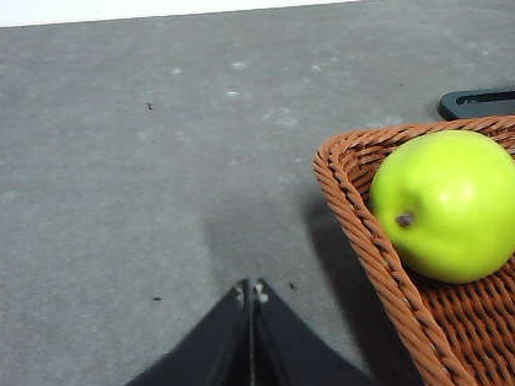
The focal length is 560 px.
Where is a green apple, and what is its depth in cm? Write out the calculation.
Pixel: (448, 197)
Endpoints: (414, 138), (495, 270)
Apparent size = sqrt((495 - 414)^2 + (270 - 138)^2) = 155 px
Physical size: about 7.2 cm
Depth = focal length * physical size / apparent size = 560 * 7.2 / 155 = 26.0 cm
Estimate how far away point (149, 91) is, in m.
0.537
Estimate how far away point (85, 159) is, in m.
0.431
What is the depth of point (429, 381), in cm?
18.1
